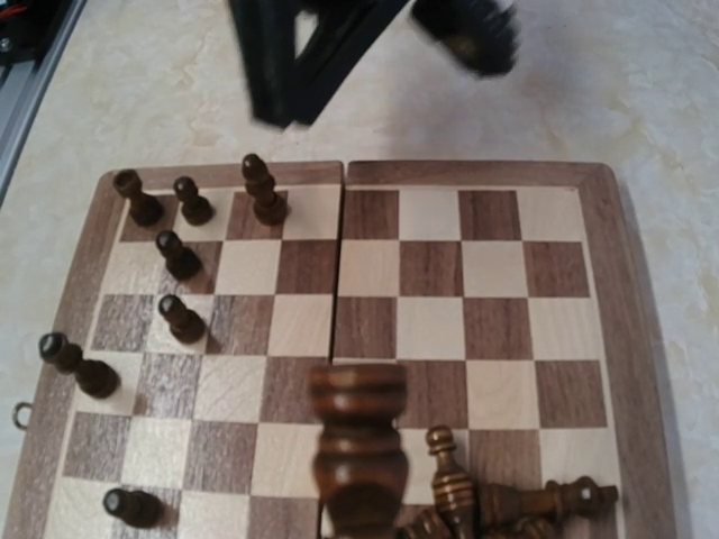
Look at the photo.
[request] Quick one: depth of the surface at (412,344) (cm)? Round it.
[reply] About 25 centimeters from the camera.
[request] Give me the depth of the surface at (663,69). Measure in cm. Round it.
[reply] It's roughly 36 centimeters from the lens.
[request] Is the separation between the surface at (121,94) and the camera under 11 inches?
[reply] No
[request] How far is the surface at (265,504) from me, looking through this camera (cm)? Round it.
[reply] That's 22 centimeters.
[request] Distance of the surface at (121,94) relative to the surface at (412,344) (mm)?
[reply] Roughly 287 millimeters.
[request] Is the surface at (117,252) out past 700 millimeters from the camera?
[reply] No
